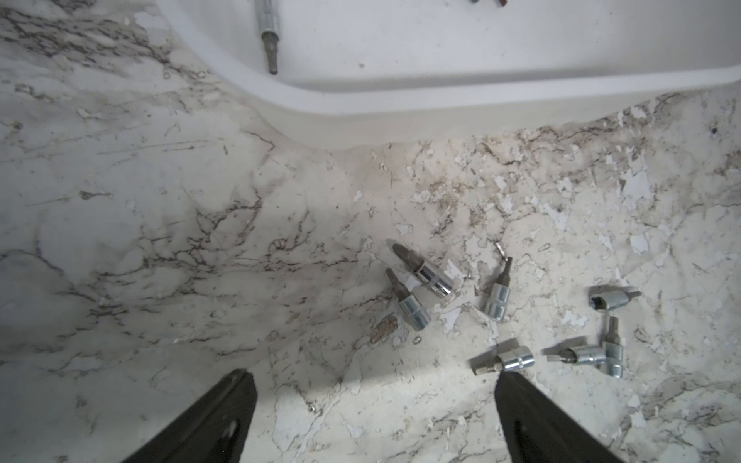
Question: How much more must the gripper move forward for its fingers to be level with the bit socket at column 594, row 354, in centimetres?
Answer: 4cm.

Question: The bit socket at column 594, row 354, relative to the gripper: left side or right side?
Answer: Right.

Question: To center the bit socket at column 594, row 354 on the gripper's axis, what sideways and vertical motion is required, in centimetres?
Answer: Right by 13cm, down by 4cm.

